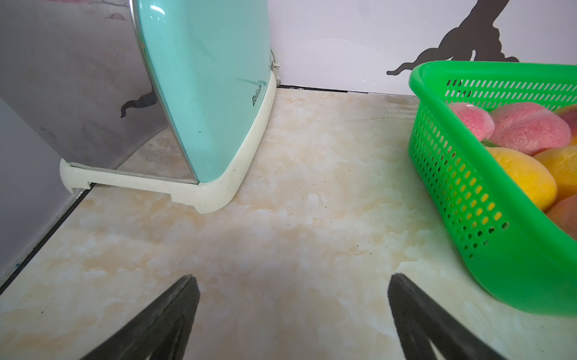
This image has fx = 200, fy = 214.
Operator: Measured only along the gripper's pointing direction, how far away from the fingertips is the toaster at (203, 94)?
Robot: 8.9 centimeters
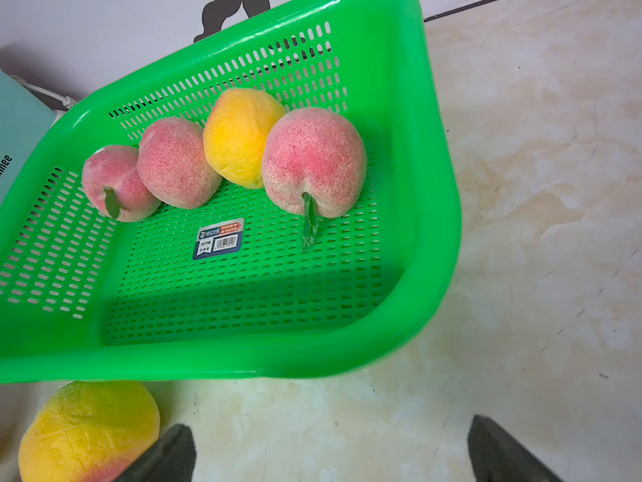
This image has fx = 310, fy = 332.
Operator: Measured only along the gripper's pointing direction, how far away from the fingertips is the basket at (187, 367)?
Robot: 4.8 centimeters
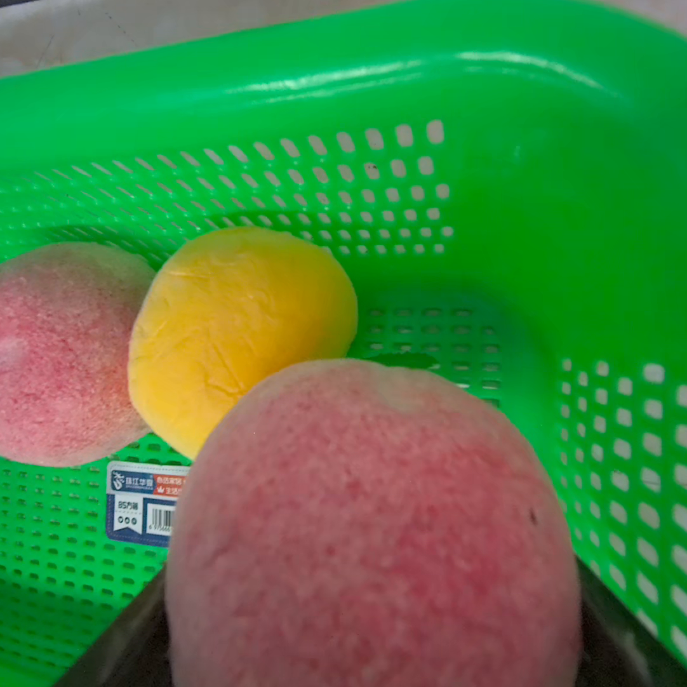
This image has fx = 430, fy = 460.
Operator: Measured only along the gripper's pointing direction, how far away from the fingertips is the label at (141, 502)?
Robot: 8.6 centimeters
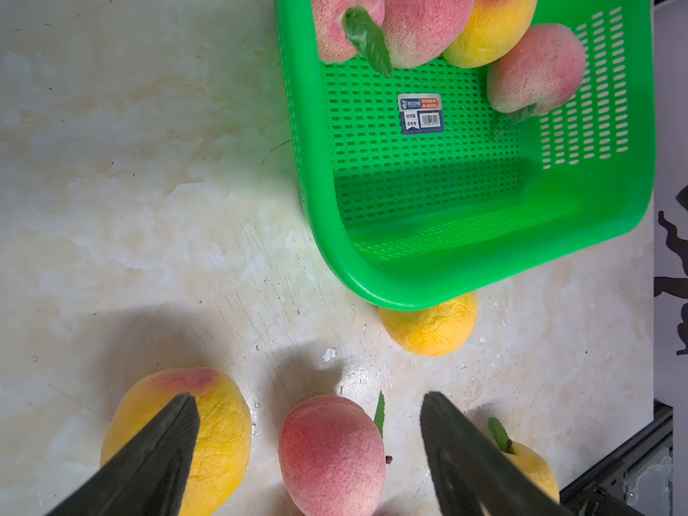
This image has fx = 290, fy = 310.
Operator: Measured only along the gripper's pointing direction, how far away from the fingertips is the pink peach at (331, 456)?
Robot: 4.3 centimeters
